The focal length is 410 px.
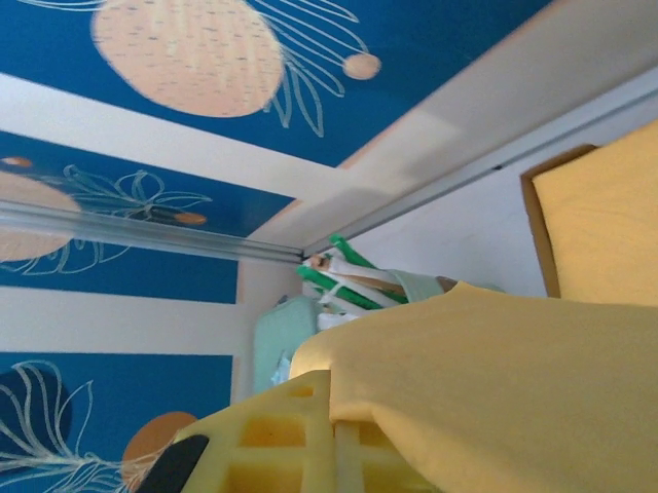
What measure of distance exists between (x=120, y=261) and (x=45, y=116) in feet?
1.218

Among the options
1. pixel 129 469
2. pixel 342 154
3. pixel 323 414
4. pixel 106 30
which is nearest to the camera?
pixel 323 414

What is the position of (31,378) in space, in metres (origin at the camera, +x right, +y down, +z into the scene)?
(-0.493, 0.220, 0.667)

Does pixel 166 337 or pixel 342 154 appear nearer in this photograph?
pixel 342 154

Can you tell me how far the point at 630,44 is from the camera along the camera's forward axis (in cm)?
35.9

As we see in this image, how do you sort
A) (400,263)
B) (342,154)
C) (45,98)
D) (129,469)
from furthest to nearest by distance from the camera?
(129,469) > (400,263) > (342,154) > (45,98)

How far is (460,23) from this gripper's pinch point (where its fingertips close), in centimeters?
34.8

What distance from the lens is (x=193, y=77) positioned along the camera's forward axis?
0.403 meters

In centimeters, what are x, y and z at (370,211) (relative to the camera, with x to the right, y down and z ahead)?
(8.0, -6.5, 74.0)

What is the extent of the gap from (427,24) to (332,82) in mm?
109

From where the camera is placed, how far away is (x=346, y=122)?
18.79 inches

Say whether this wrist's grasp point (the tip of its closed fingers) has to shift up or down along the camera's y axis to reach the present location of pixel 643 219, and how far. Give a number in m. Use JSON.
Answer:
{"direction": "up", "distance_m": 0.055}

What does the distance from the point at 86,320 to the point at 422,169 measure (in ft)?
2.100

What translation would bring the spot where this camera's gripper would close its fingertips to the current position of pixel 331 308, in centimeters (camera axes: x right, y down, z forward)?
(0.3, 3.0, 32.4)

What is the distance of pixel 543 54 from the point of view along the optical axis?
371 mm

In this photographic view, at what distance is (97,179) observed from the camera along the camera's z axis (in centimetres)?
61.9

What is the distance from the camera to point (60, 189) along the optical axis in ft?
2.133

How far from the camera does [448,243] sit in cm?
54.8

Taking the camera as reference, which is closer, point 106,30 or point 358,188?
point 106,30

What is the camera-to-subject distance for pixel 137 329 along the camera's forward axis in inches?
30.26

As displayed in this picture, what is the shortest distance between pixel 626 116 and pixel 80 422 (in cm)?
88.3

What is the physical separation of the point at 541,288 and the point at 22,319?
78.9 centimetres

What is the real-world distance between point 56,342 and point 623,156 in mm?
839

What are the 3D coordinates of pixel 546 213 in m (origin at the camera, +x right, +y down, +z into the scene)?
(0.205, -0.031, 0.374)

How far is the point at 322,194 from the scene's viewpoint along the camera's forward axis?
674 mm

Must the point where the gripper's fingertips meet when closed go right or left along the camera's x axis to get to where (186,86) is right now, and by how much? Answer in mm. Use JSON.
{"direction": "left", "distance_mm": 147}
